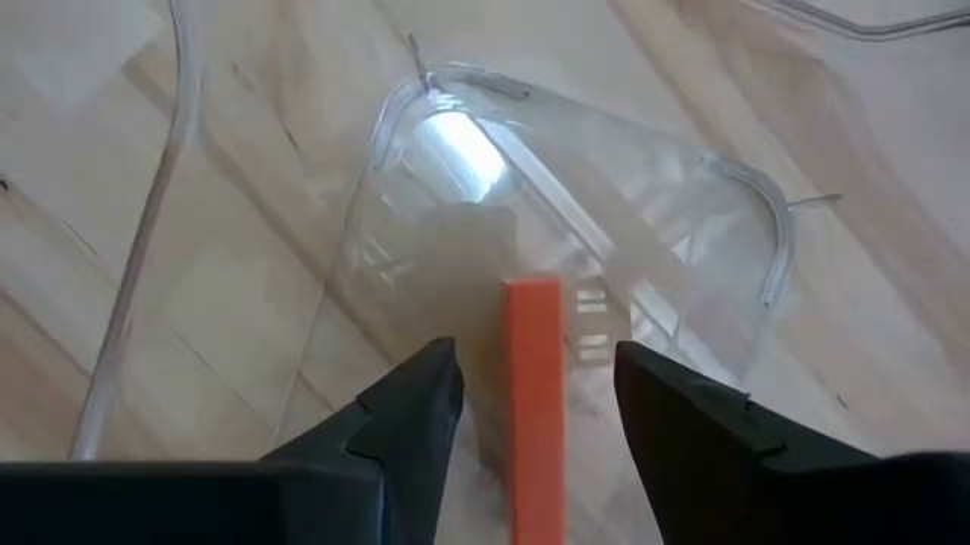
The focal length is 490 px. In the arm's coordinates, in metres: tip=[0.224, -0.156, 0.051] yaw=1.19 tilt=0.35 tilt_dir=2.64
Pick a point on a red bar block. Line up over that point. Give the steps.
Red bar block: pixel (534, 317)
Where the gripper would land: (524, 342)
Offset right in the picture ≈ 0.003 m
Offset up in the picture ≈ 0.007 m
Picture right, in the arm's axes = (cos(yaw), sin(yaw)) = (cos(1.19), sin(1.19)) = (0.372, 0.928)
Picture up, in the arm's axes = (-sin(yaw), cos(yaw)) = (-0.928, 0.372)
Move = offset right · picture right + offset up · picture up = 0.003 · (0.372, 0.928) + 0.007 · (-0.928, 0.372) = (-0.005, 0.005) m
Goal = tip + move = (0.224, -0.156) + (-0.005, 0.005) = (0.219, -0.151) m
Distance to move = √((-0.005)² + 0.005²) = 0.007 m
Lined up to begin with (within 0.02 m)? 0.007 < 0.02, so yes
